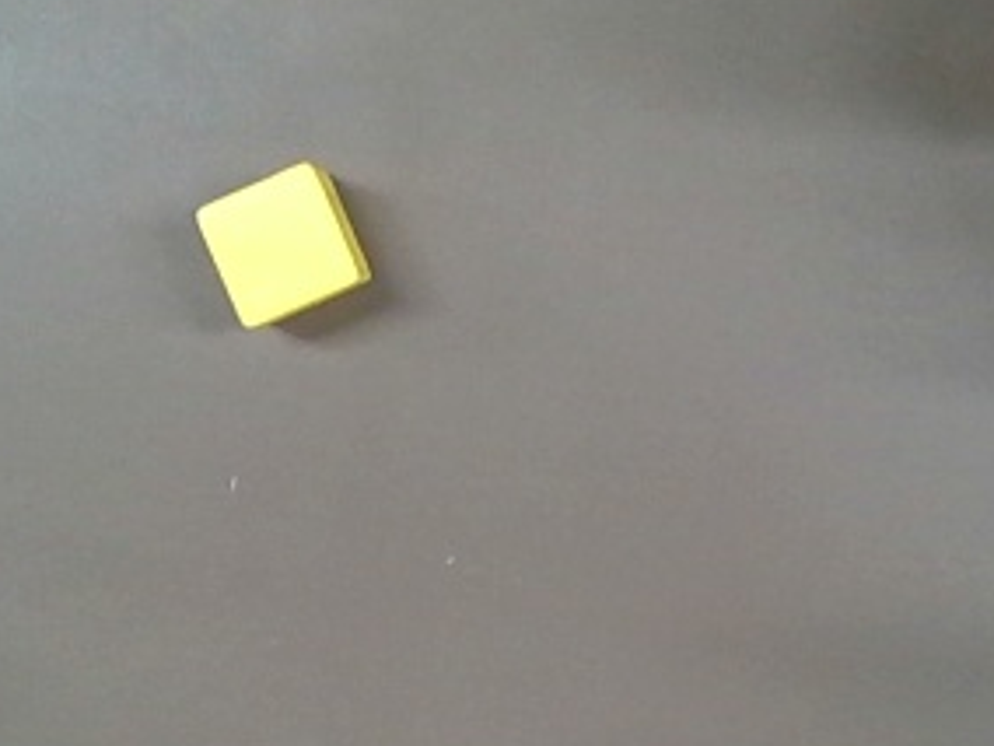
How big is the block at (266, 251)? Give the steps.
Physical span ~ 5.3 cm
Edge pixels: (218, 272), (347, 217)
Span in pixels = sqrt((347 - 218)**2 + (272 - 217)**2) = 140 px
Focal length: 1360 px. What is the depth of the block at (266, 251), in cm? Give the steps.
Distance = focal length * physical span / span in pixels = 1360 * 5.3 / 140 = 51.5 cm
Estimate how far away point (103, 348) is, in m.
0.572
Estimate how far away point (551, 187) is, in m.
0.558
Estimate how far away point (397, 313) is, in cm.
56.6
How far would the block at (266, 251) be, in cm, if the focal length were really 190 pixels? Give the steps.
Distance = focal length * physical span / span in pixels = 190 * 5.3 / 140 = 7.2 cm
